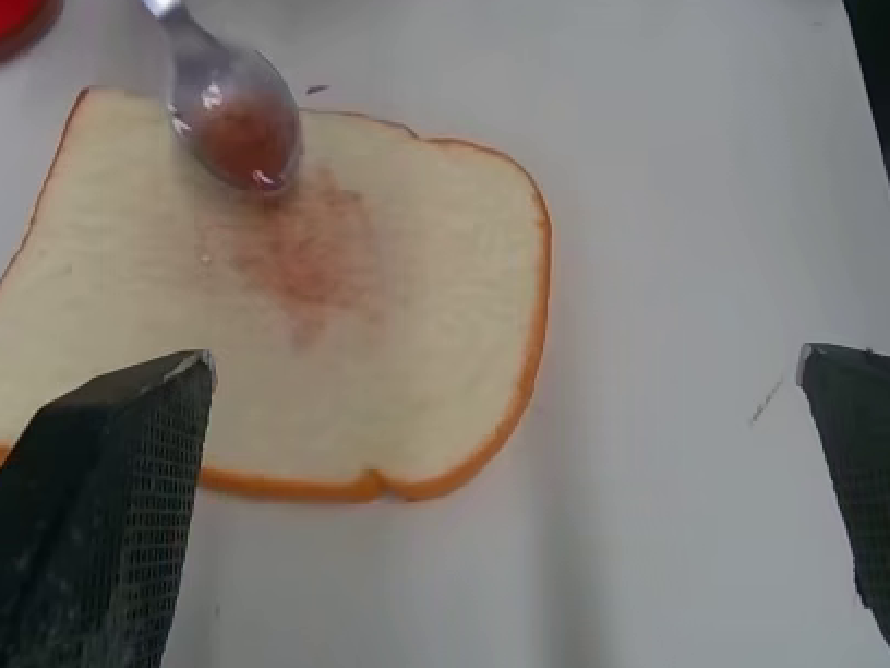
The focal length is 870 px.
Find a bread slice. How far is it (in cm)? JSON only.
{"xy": [254, 304], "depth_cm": 21.2}
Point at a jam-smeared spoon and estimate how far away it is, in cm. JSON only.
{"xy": [212, 101], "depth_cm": 20.5}
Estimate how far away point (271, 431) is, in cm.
19.9
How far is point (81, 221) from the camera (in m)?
0.229
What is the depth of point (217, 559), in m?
0.194
